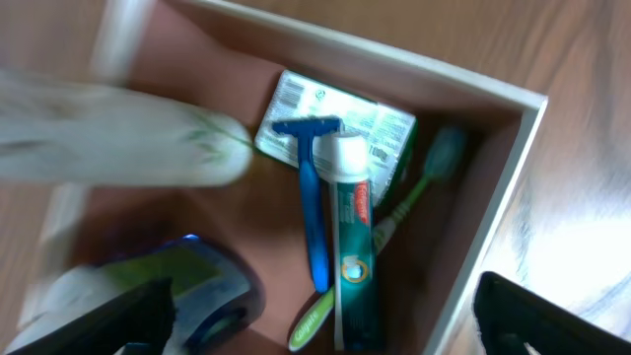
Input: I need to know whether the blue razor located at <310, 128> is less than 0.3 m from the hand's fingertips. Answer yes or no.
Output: Yes.
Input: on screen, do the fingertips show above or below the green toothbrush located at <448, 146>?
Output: Below.
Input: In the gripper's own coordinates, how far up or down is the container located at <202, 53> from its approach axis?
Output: Up 0.052 m.
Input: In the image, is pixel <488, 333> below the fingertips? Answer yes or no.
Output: Yes.
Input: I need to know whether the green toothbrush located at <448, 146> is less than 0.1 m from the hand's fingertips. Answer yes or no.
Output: No.
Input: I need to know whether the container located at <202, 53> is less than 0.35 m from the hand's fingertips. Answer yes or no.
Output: Yes.
